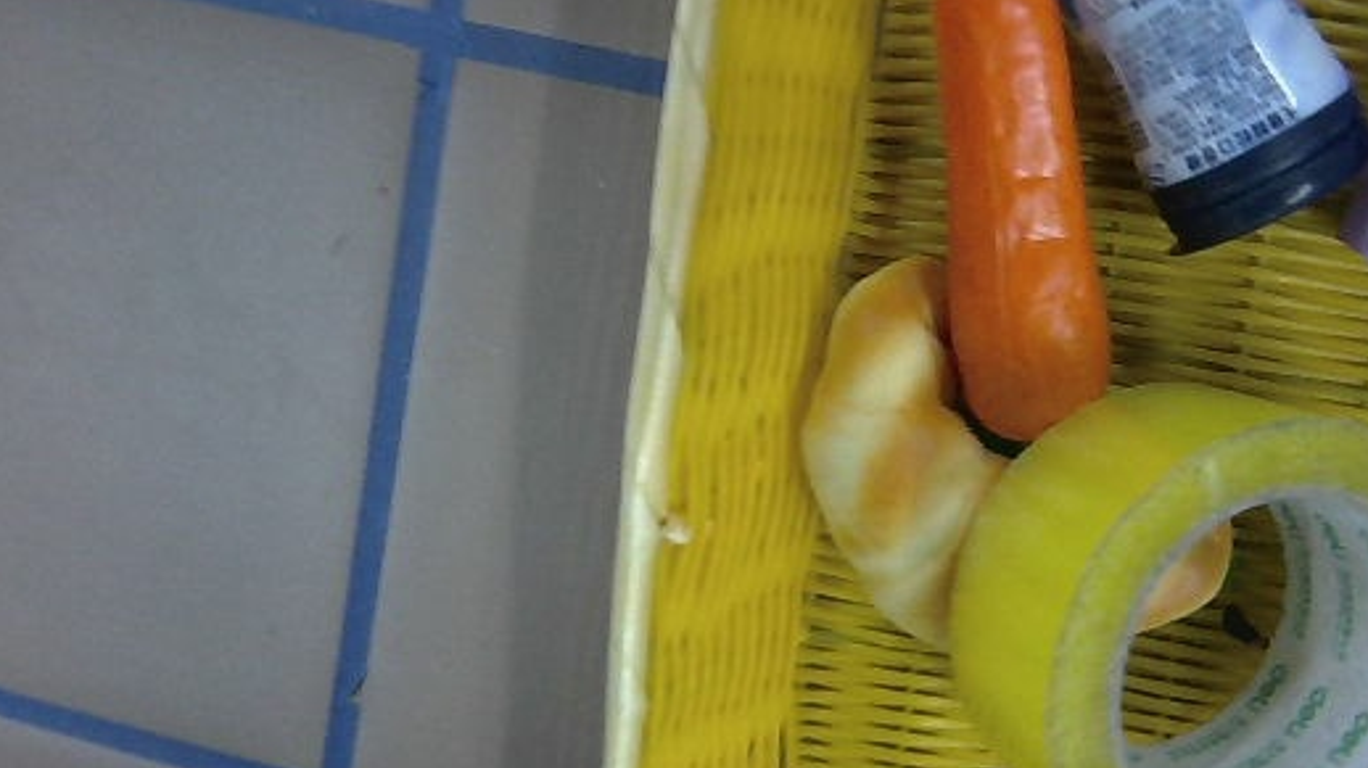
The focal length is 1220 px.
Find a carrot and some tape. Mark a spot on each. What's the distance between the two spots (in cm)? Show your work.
Carrot: pixel (1028, 299), depth ≈ 27.9 cm
Tape: pixel (1350, 713), depth ≈ 28.3 cm
Offset across the image ≈ 12.2 cm
Depth offset = 28.3 - 27.9 = 0.4 cm
Straight-line distance = √(offset across the image² + depth offset²) = √(12.2² + 0.4²) = 12.2 cm
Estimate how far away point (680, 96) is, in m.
0.26
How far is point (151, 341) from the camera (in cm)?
36.9
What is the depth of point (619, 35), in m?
0.33
